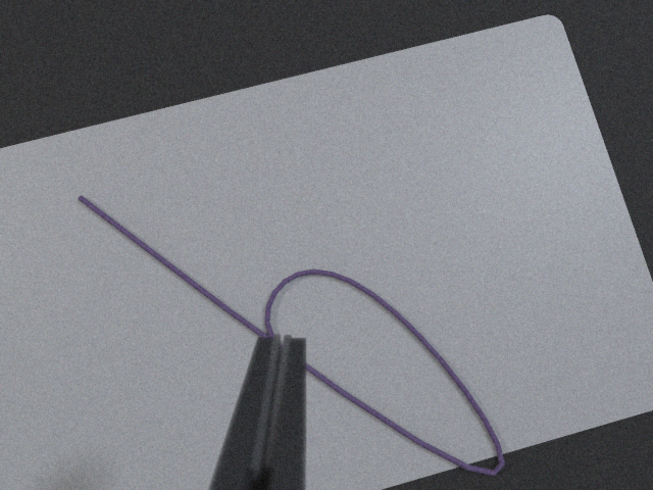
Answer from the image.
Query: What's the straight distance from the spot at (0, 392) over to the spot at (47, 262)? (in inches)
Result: approx 3.0 in
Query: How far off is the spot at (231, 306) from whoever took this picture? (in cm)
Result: Its depth is about 28.3 cm.
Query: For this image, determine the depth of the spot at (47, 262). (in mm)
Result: Estimated at 284 mm.
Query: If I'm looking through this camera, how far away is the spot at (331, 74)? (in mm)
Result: Roughly 302 mm from the viewpoint.
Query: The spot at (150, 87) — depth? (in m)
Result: Depth: 0.300 m.
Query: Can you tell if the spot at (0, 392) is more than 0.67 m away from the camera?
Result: no
